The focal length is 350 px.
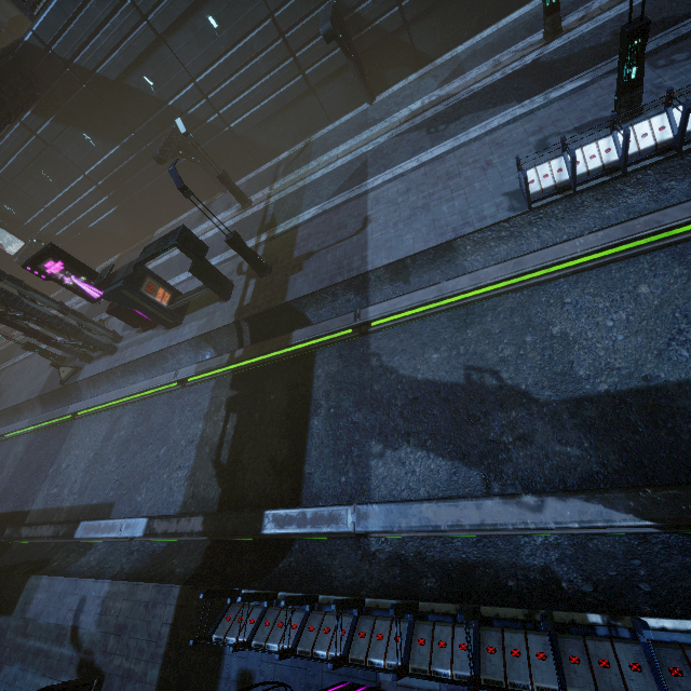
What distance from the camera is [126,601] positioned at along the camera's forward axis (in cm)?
1077

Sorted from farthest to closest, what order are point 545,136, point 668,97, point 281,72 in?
1. point 281,72
2. point 545,136
3. point 668,97

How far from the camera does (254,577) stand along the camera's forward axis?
9.59 metres

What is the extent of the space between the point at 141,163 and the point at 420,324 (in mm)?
24890

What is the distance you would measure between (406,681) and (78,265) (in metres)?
19.9

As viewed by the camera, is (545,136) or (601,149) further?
(545,136)

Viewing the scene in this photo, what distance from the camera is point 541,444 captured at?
830 cm

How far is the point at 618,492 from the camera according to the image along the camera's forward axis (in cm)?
662

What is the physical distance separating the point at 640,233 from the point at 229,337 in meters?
15.4

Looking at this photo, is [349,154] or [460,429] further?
[349,154]

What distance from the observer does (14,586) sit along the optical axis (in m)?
14.1

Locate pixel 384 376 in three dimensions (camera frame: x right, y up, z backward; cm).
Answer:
(132, -103, -1159)

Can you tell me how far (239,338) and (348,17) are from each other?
17646 millimetres

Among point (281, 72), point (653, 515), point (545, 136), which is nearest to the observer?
point (653, 515)

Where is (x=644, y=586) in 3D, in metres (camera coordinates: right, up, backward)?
(5.20, -4.20, -6.02)

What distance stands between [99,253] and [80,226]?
317cm

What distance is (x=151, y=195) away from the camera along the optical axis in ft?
88.7

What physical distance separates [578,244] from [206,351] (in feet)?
51.7

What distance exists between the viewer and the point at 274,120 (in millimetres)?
22422

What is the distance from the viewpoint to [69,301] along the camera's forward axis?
3228 centimetres

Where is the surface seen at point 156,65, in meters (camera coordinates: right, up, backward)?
(-11.08, 16.38, -20.20)

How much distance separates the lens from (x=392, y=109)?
62.4 feet

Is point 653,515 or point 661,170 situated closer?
point 653,515
